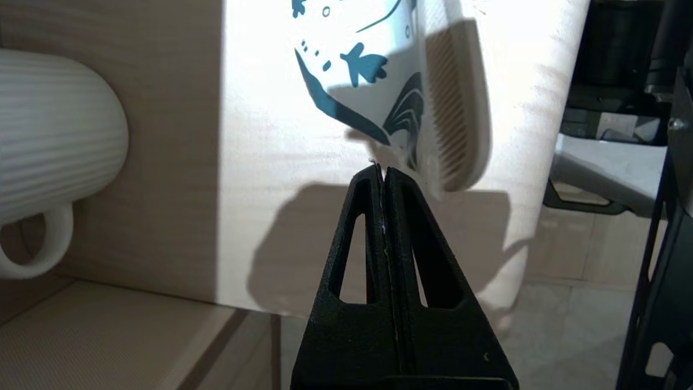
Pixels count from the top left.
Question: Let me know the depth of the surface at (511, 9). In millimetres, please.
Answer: 218

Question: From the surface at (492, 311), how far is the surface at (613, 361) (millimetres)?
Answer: 1112

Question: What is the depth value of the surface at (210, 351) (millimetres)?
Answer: 251

